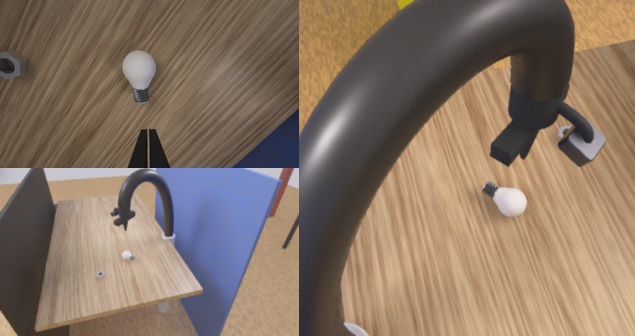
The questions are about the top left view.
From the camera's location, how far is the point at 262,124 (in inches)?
12.84

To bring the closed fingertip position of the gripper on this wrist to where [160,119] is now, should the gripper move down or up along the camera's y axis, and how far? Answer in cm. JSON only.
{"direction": "down", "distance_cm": 4.1}

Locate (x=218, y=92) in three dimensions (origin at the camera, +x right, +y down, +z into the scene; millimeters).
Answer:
(131, 17, 295)

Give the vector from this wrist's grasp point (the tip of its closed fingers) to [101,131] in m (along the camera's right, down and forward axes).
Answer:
(-0.095, 0.067, 0.218)

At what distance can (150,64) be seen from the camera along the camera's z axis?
8.76 inches

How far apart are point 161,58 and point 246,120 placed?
8.70 inches

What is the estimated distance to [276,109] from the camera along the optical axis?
31.6cm

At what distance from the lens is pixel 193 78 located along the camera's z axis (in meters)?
0.28

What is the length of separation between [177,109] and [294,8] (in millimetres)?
253

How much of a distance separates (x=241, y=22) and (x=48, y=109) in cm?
36.8

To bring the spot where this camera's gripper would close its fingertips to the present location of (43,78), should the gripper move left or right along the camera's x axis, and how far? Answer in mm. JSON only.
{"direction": "left", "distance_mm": 180}

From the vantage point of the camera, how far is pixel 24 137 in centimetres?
30.4

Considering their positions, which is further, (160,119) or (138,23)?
(160,119)

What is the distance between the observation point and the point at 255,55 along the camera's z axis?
274 millimetres

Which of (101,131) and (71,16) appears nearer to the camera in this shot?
(71,16)

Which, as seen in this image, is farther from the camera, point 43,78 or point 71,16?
point 43,78

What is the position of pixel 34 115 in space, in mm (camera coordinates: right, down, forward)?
(-212, 58, 289)

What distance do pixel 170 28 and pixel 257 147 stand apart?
0.54m

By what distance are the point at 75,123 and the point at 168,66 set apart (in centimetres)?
20.8

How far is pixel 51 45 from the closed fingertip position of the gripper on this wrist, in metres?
0.24

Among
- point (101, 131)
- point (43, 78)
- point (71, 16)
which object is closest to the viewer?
point (71, 16)

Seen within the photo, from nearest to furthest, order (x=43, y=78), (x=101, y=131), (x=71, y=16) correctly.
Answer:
1. (x=71, y=16)
2. (x=43, y=78)
3. (x=101, y=131)

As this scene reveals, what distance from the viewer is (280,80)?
293 mm

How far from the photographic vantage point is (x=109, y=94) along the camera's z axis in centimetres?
28.3

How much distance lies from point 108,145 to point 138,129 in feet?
0.24

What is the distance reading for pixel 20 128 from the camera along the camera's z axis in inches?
11.67

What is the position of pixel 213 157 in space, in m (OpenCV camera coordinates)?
(0.143, 0.165, 0.350)
